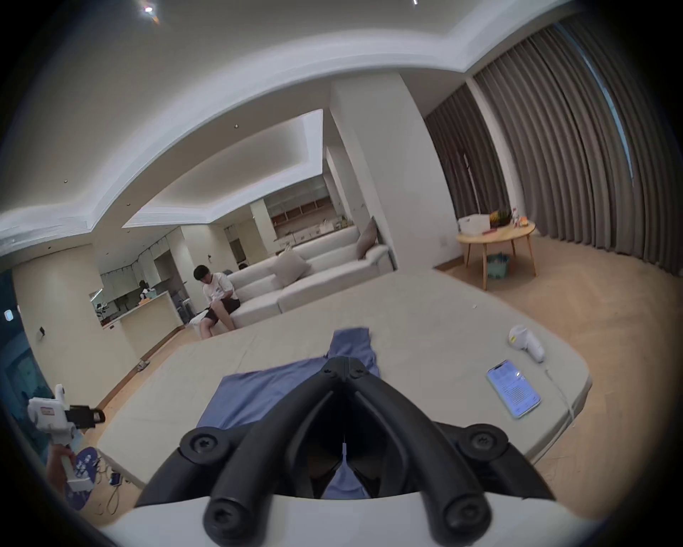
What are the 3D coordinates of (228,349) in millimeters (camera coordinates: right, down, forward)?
(-637, 430, 978)

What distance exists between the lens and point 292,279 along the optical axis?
8.334 feet

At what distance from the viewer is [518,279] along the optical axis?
1328 millimetres

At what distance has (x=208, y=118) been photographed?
4.467ft

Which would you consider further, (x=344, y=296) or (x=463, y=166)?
(x=463, y=166)

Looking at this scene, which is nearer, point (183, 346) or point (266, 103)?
point (183, 346)

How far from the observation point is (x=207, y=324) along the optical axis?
81.79 inches

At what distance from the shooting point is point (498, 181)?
7.285 ft

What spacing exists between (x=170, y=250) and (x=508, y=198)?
7447mm

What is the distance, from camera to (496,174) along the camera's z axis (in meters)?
2.211

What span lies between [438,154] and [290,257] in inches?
138.06

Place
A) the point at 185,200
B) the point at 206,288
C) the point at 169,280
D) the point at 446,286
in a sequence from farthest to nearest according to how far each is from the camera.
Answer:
the point at 169,280 > the point at 185,200 > the point at 206,288 > the point at 446,286

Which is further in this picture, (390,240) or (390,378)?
(390,240)

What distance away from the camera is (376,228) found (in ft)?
7.639

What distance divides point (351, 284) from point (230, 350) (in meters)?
1.436

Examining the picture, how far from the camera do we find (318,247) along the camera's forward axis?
2.697m

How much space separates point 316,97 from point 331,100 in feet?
0.637

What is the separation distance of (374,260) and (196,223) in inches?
213.07

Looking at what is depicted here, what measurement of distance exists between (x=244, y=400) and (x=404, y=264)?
73.67 inches

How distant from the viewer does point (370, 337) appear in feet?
2.298

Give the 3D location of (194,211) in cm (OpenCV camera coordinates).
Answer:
(-414.9, -174.6, 456.6)

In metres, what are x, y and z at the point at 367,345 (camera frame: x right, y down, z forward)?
(0.088, 0.239, 0.642)

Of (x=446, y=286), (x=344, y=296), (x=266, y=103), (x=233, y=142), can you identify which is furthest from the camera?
(x=233, y=142)
